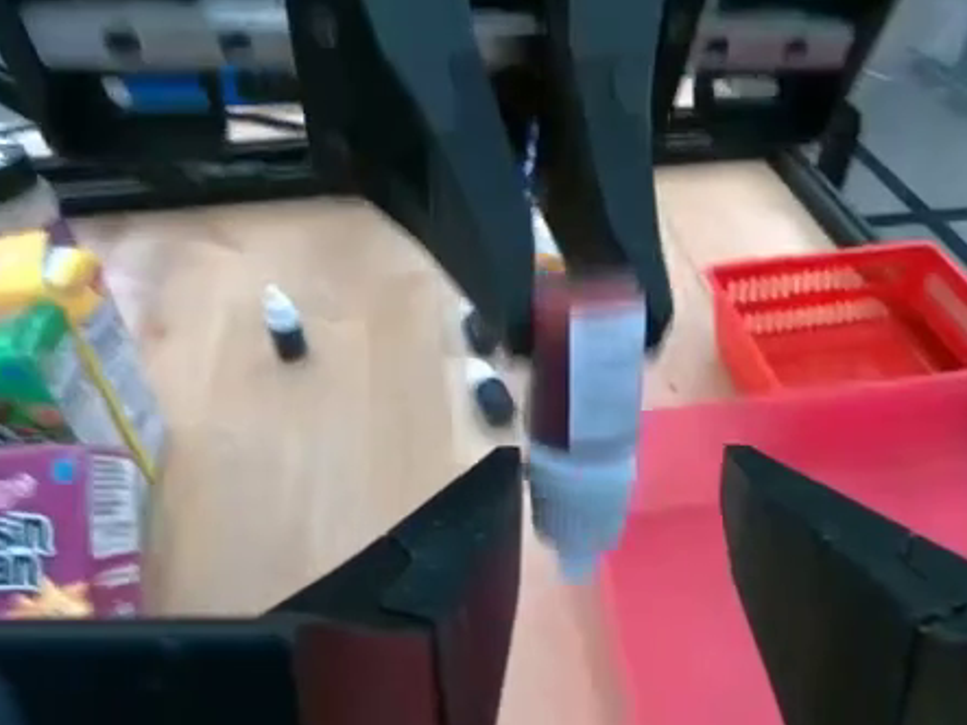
gripper advance needed to reach the small bottle at x=3, y=195: 12 inches
TCP lateral offset to the small bottle at x=3, y=195: left 13 inches
